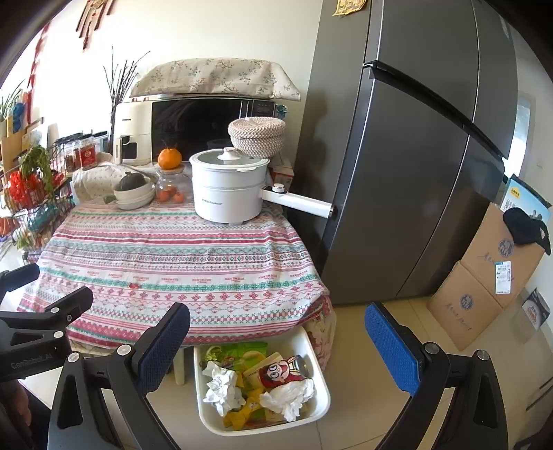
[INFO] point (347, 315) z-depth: 0.764 m
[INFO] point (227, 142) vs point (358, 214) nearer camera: point (358, 214)
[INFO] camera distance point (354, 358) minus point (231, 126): 0.085 m
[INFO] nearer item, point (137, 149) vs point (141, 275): point (141, 275)
